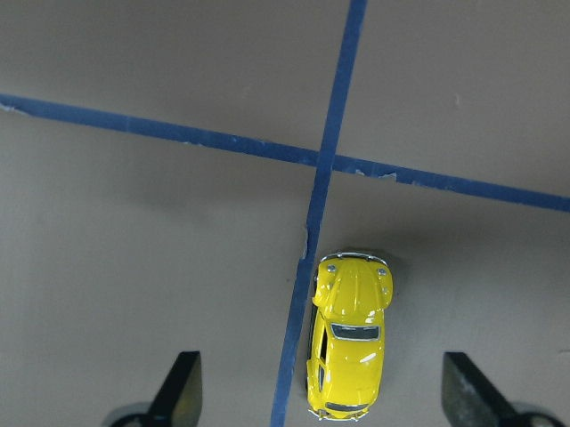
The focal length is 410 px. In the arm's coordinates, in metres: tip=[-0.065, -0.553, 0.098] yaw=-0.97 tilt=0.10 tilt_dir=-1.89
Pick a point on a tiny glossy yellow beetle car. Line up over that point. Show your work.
Tiny glossy yellow beetle car: at (353, 280)
Spot straight below the gripper: (297, 276)
Gap right in the picture: about 0.029 m
Gap up in the picture: about 0.007 m
Picture right, in the arm's axes = (cos(yaw), sin(yaw)) = (cos(-0.97), sin(-0.97)) = (0.565, -0.825)
Picture up, in the arm's axes = (-sin(yaw), cos(yaw)) = (0.825, 0.565)
Move = gap right * picture right + gap up * picture up = 0.029 * (0.565, -0.825) + 0.007 * (0.825, 0.565) = (0.022, -0.020) m
New position = tip + move = (-0.065, -0.553) + (0.022, -0.020) = (-0.043, -0.573) m
Distance to move = sqrt(0.022^2 + (-0.020)^2) = 0.030 m
Lined up to begin with (within 0.02 m)? 0.030 >= 0.02, so no
